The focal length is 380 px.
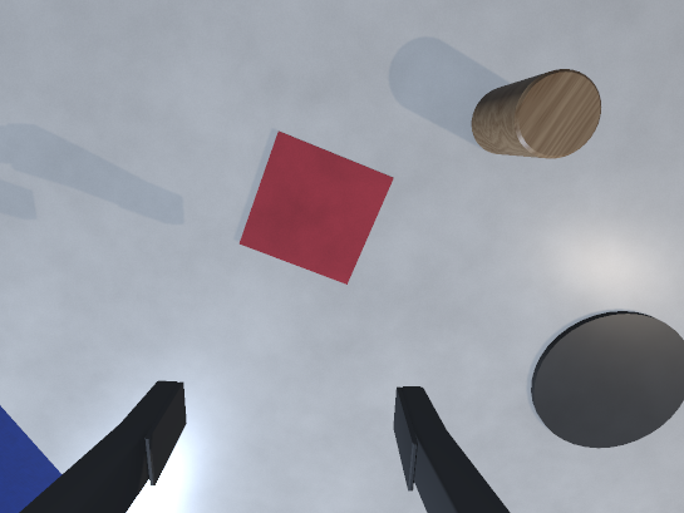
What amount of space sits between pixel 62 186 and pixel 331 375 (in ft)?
0.69

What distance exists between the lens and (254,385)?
0.870 ft

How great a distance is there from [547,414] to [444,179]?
0.593 feet

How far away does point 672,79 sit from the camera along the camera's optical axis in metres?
0.21

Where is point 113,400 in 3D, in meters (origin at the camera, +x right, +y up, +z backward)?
(-0.162, -0.102, -0.266)

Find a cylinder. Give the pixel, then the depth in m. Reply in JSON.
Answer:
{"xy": [539, 116], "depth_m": 0.164}

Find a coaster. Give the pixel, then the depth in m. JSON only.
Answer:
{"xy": [611, 379], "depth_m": 0.265}

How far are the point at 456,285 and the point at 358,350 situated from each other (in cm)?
7.8

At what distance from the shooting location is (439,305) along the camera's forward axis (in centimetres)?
25.0

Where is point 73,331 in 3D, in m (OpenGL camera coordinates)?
(-0.181, -0.051, -0.250)

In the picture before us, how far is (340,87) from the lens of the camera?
0.685 feet

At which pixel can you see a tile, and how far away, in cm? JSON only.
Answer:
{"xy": [314, 208], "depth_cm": 22.5}

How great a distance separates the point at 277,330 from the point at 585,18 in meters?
0.25

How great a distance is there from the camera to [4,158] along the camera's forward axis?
215 mm

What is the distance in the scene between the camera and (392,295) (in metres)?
0.25

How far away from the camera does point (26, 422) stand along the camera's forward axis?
0.886ft

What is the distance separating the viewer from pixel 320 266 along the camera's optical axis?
0.773 feet
